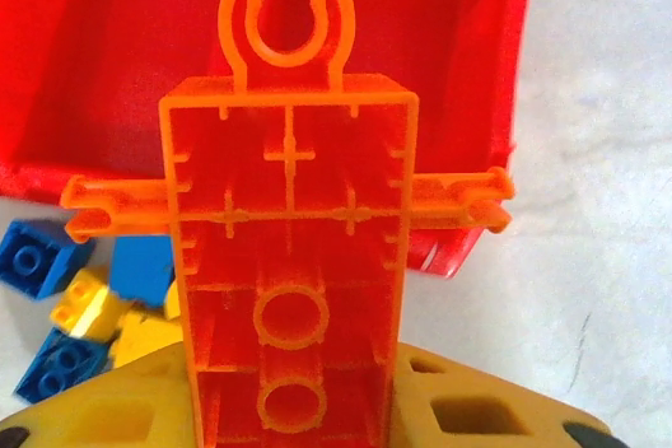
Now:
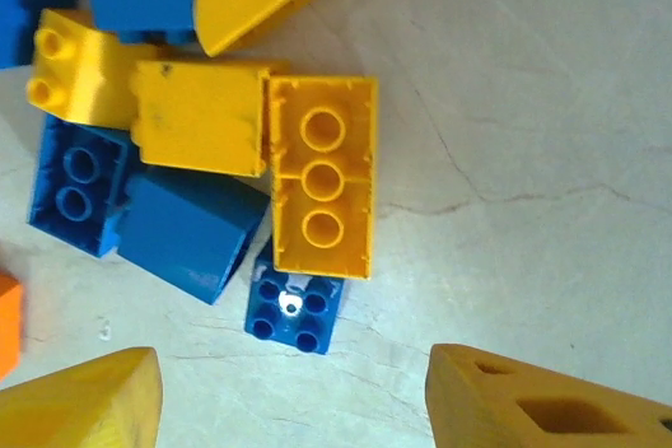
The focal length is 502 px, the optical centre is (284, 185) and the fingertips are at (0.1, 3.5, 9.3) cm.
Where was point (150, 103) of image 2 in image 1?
[128, 334]
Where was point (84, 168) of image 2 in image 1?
[67, 362]
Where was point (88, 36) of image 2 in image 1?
[100, 290]
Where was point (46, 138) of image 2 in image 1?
[48, 339]
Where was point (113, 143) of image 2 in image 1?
[94, 350]
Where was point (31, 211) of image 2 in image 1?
[20, 383]
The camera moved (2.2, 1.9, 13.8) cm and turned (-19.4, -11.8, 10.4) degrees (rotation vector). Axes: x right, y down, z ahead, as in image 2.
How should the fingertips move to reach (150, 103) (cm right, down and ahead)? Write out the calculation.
In image 1: (128, 334)
Lens distortion: small
With the camera's turn undone = (128, 334) rotated by (19.4, 11.8, -10.4) degrees = (253, 172)
Shift in x = 253 − 150 = 103 px
Pixels from centre = 253 − 284 = -31 px
Depth = (focal length × move right − pixels from centre × move ahead) / shift = (502 × 2.2 − (-31) × 13.8) / 103 = (1104.4 − (-427.8)) / 103 = 1532.2 / 103 = 14.9 cm
Right of the camera = (x − centre x) × depth / focal length = (150 − 284) × 14.9 / 502 = -4.0 cm
Down from the camera = (y − centre y) × depth / focal length = (103 − 185) × 14.9 / 502 = -2.4 cm
Offset = (right, down, depth) − fingertips = (-4.0, -2.4, 14.9) − (0.1, 3.5, 9.3) = (-4.1, -5.9, 5.6) cm
Between the fingers? no
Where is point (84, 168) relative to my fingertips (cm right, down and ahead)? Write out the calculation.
In image 1: (67, 362)
Lens distortion: small
With the camera's turn undone = (67, 362) rotated by (19.4, 11.8, -10.4) degrees = (207, 204)
Shift in x = 207 − 84 = 123 px
Pixels from centre = 207 − 284 = -77 px
Depth = (focal length × move right − pixels from centre × move ahead) / shift = (502 × 2.2 − (-77) × 13.8) / 123 = (1104.4 − (-1062.6)) / 123 = 2167 / 123 = 17.6 cm
Right of the camera = (x − centre x) × depth / focal length = (84 − 284) × 17.6 / 502 = -7.0 cm
Down from the camera = (y − centre y) × depth / focal length = (168 − 185) × 17.6 / 502 = -0.6 cm
Offset = (right, down, depth) − fingertips = (-7.0, -0.6, 17.6) − (0.1, 3.5, 9.3) = (-7.1, -4.1, 8.3) cm
Between the fingers? no
